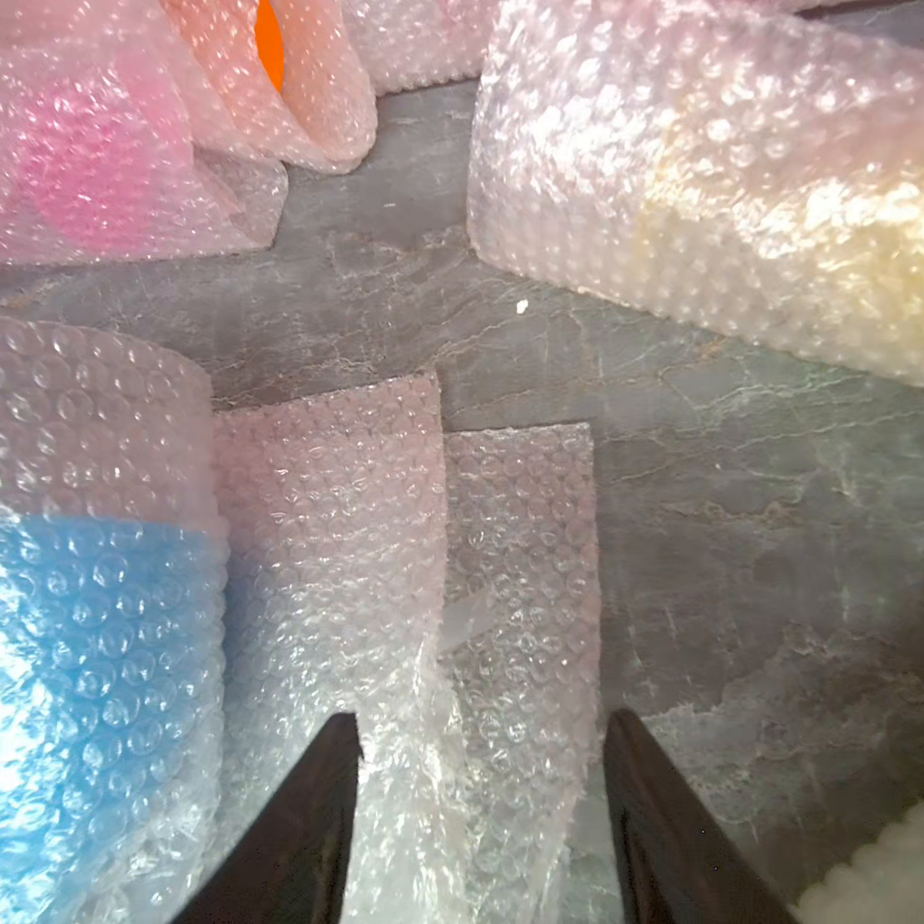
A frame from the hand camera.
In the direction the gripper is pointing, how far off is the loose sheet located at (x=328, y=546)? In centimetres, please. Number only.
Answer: 11.9
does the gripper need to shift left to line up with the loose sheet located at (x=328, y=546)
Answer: Yes
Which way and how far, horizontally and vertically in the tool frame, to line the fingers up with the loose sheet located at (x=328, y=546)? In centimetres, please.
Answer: 6.3 to the left, 4.4 down
